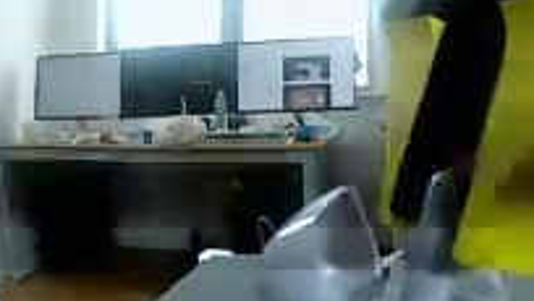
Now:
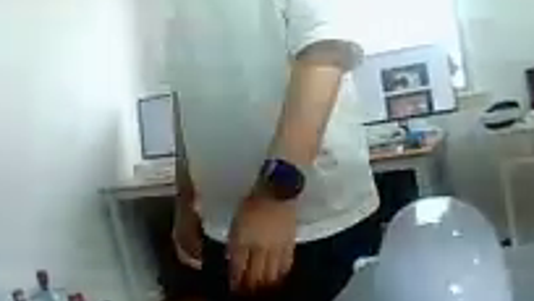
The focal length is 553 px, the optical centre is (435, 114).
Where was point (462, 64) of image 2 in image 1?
[367, 62]
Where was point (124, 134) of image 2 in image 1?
[19, 91]
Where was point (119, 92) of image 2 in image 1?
[21, 47]
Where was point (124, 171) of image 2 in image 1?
[14, 130]
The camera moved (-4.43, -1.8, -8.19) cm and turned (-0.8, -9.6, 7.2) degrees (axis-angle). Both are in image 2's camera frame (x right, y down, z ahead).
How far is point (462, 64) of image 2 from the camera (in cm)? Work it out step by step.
Same point in image 1: (367, 62)
Lens distortion: small
Without the rotation = (367, 62) rotated by (0.8, 9.6, -7.2) degrees = (453, 58)
Parallax in x = 453 − 462 = -9 px, too small to triangulate
Estimated depth ≈ 293.2 cm
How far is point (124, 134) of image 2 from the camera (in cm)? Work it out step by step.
Same point in image 1: (19, 91)
Lens distortion: too large to triangulate
Estimated depth ≈ 273.5 cm
